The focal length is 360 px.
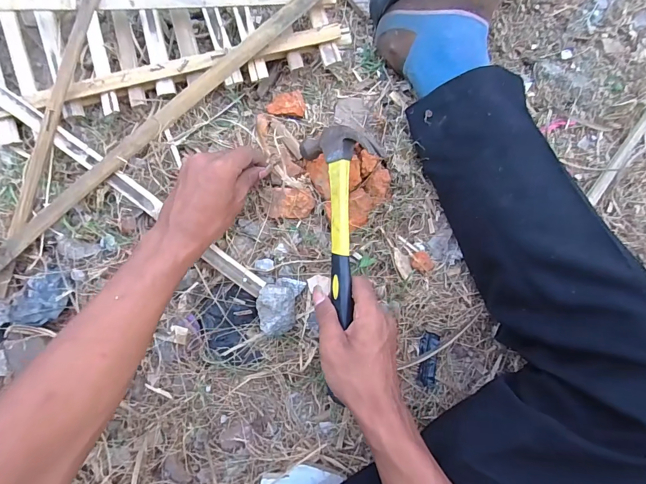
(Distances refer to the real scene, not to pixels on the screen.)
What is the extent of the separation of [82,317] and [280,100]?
307 millimetres

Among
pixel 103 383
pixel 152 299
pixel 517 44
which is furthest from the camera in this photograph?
pixel 517 44

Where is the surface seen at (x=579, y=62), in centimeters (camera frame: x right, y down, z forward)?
(32.7, -22.8, 45.8)

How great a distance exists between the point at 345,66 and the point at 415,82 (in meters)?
0.095

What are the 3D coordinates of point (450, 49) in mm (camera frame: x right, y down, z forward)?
(136, -206, 385)

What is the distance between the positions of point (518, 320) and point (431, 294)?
0.307 feet

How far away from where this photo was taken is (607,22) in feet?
1.533

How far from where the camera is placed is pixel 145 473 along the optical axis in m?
0.410

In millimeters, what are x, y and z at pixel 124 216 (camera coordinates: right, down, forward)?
(-227, -29, 413)

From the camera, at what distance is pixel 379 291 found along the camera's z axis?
0.406 m

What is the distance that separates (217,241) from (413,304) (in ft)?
0.789

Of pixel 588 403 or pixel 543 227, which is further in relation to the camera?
pixel 543 227

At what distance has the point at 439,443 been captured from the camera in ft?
1.089

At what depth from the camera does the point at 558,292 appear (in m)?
0.315

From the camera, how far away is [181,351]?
0.418m

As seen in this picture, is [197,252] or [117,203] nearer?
[197,252]

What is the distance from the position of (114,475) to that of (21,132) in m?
0.399

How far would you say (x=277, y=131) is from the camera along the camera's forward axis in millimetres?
428

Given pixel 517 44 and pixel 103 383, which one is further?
pixel 517 44

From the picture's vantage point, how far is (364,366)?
30.1 centimetres

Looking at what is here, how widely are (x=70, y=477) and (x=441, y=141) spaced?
424 millimetres

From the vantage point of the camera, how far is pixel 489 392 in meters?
0.331

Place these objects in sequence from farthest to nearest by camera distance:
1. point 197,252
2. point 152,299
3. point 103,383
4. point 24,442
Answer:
1. point 197,252
2. point 152,299
3. point 103,383
4. point 24,442
